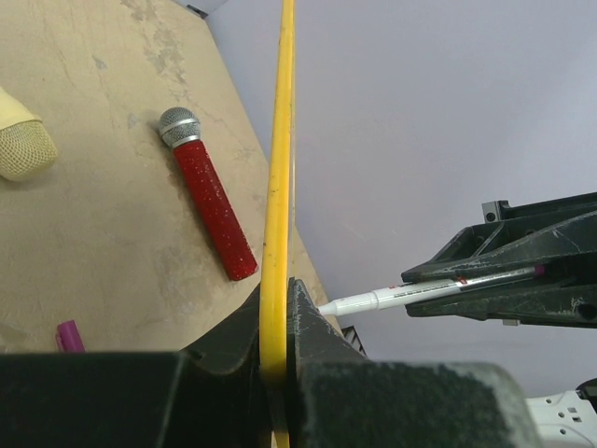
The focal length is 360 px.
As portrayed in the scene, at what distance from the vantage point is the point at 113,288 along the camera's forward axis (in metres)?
0.322

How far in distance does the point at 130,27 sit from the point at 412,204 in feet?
1.764

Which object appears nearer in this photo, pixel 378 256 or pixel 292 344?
pixel 292 344

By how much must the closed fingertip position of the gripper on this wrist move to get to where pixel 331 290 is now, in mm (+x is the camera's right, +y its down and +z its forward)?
(66, 111, 627)

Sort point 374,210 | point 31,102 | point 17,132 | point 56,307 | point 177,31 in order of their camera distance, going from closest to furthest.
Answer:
point 17,132 < point 56,307 < point 31,102 < point 177,31 < point 374,210

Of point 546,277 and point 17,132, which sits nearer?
point 546,277

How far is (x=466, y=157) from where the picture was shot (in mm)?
644

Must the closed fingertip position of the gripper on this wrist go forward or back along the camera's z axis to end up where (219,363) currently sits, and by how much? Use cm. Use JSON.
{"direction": "back", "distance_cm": 8.1}

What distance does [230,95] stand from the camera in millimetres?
690

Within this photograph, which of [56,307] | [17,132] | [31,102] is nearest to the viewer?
[17,132]

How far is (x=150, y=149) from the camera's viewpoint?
0.435m

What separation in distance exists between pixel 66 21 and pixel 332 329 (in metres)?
0.472

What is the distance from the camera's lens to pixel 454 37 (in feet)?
2.031

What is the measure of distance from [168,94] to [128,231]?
0.245 metres

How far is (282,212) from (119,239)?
0.306 meters

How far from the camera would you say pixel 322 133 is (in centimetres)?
72.0

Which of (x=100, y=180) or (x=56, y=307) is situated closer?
(x=56, y=307)

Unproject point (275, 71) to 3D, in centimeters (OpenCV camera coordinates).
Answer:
(-5.8, -31.4, 73.0)

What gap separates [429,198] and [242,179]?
34.6cm

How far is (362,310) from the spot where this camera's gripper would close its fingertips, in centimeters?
5.0

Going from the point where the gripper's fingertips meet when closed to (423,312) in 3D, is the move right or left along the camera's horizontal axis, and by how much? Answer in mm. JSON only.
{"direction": "right", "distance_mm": 67}

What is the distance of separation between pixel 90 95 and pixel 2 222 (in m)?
0.180

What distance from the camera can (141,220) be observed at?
1.246 ft

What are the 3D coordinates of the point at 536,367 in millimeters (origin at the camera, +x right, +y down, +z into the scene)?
(440, 265, 680)

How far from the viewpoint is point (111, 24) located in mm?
458

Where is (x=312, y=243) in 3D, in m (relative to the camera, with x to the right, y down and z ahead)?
(0.018, 0.034, 0.768)

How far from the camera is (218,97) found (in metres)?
0.644
